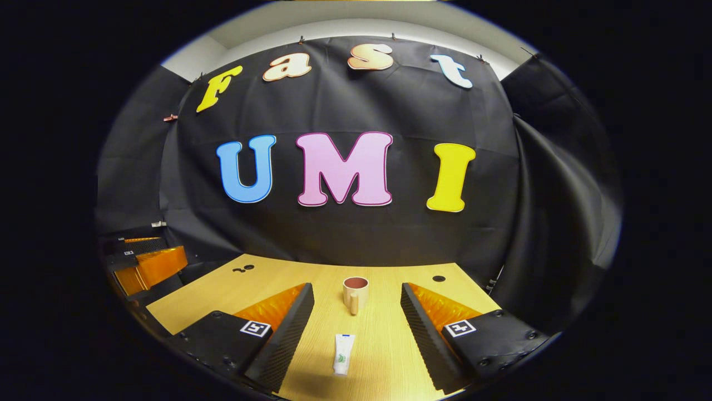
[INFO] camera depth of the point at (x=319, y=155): 0.617 meters
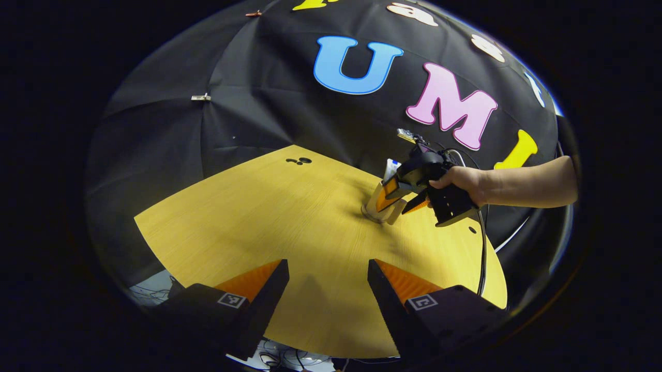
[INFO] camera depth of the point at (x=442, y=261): 0.358 meters
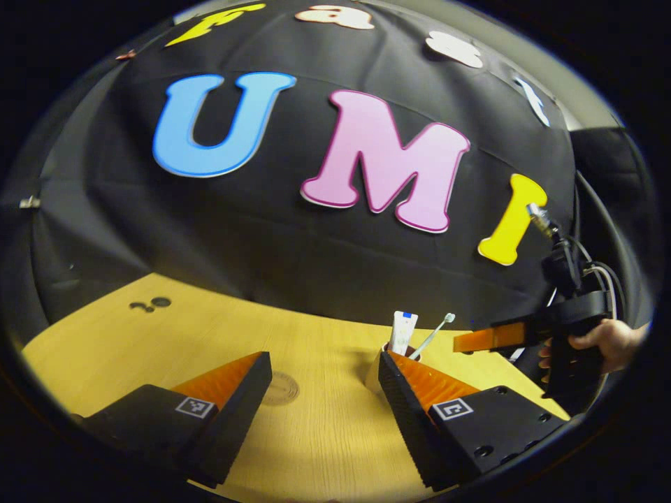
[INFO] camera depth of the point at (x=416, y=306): 0.604 meters
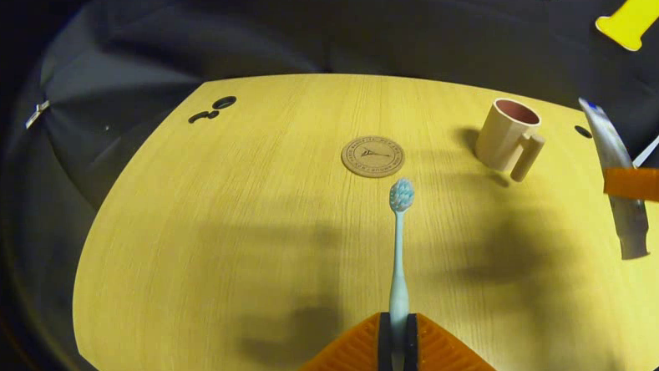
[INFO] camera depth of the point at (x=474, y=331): 0.198 meters
